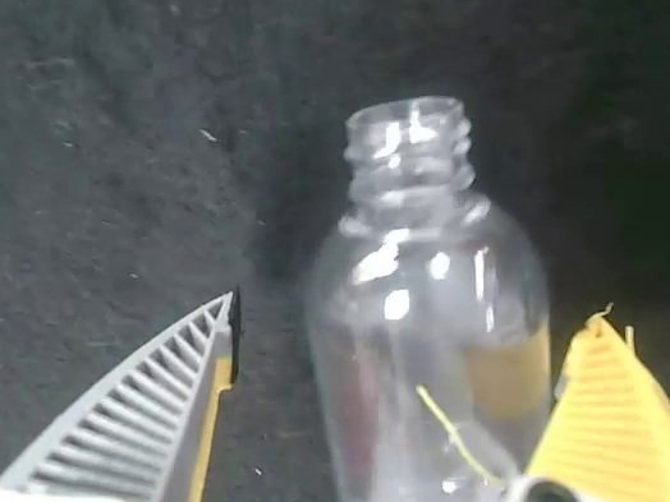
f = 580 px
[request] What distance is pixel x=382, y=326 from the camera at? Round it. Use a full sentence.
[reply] The estimated depth of pixel x=382, y=326 from the camera is 10 centimeters.
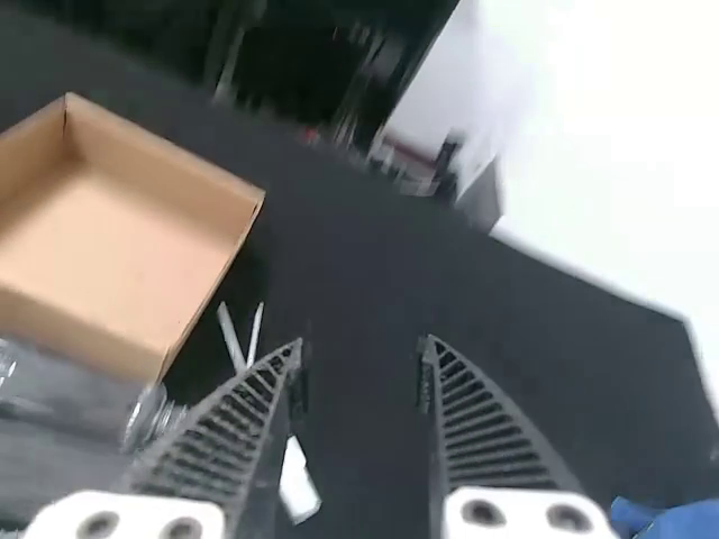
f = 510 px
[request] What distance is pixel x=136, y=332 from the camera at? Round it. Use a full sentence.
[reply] The estimated depth of pixel x=136, y=332 from the camera is 31 centimeters.
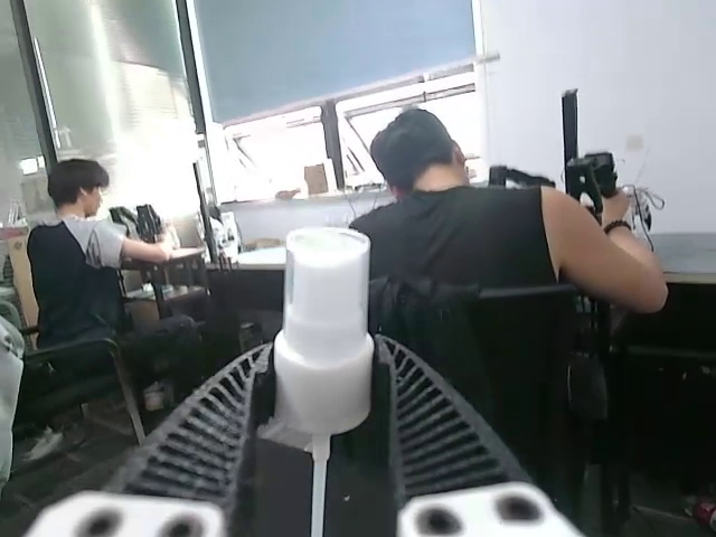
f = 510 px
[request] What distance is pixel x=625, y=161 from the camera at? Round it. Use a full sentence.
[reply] The estimated depth of pixel x=625, y=161 from the camera is 196 centimeters.
